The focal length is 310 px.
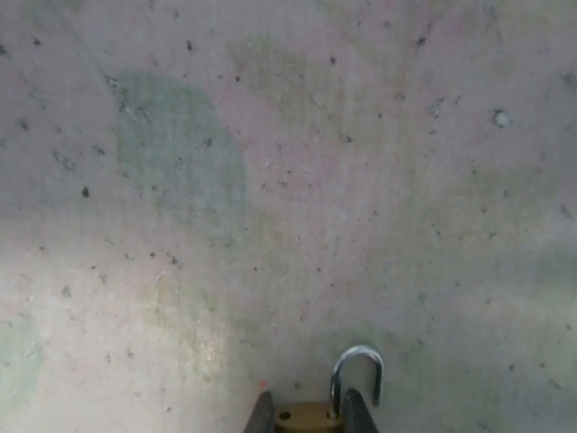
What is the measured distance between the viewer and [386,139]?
0.08 m

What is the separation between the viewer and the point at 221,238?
0.298 feet

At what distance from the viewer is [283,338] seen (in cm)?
9.3

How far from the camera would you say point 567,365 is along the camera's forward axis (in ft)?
0.29

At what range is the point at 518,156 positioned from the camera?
0.08m

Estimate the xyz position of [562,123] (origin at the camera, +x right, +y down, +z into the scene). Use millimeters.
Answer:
(74, -23, 81)

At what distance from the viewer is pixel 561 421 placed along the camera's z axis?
0.09 meters

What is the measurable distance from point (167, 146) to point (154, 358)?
5.9 centimetres

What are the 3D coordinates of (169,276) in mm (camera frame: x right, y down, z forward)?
(-34, 16, 93)

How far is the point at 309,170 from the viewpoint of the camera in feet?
0.28

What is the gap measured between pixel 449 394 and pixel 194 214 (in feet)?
0.30

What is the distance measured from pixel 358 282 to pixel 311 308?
0.051 feet

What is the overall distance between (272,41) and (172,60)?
0.088 ft

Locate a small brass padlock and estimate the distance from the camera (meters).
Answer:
(307, 429), 0.084 meters

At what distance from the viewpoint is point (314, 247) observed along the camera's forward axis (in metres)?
0.09
